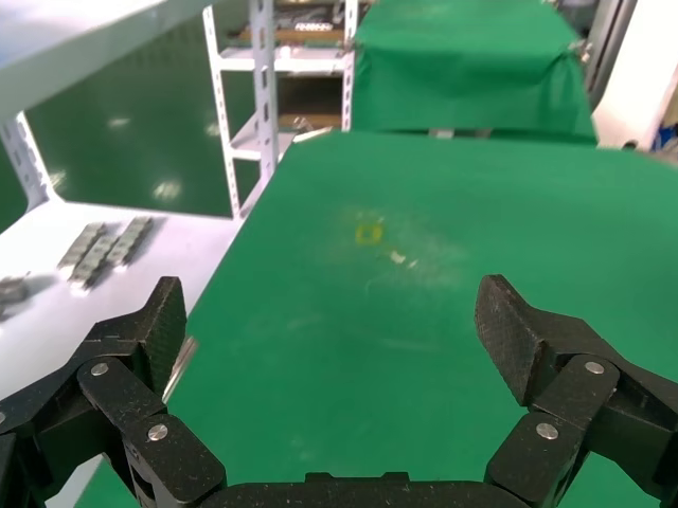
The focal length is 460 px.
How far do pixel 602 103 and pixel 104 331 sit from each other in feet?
6.402

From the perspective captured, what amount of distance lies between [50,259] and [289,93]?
4.442 feet

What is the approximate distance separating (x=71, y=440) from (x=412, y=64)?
1271 millimetres

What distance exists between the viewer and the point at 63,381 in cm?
9.9

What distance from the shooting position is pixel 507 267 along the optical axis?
0.532m

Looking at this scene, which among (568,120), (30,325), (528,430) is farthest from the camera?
(568,120)

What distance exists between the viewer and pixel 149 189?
2.091 meters

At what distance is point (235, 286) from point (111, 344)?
37.9 centimetres

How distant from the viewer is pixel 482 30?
51.13 inches

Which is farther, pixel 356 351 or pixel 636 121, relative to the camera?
pixel 636 121

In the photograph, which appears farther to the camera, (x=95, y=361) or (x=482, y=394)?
(x=482, y=394)

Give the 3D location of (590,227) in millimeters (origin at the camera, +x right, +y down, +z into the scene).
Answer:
(308, -33, 597)

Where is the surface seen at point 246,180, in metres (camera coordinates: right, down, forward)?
(-0.402, -0.317, 1.960)

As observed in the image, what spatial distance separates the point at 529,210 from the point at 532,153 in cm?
16.4

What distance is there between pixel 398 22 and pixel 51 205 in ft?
3.472

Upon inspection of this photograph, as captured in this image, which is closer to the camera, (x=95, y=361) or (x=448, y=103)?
(x=95, y=361)

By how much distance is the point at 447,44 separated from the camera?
1.198m

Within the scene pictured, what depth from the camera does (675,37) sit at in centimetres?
155.1

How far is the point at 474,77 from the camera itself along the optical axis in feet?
4.048

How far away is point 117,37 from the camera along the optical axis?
285 mm

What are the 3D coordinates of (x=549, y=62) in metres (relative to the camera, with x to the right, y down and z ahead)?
(0.520, -0.478, 1.202)

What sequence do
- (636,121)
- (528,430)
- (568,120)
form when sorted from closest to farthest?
(528,430) < (568,120) < (636,121)

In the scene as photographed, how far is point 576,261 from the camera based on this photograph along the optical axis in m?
0.543
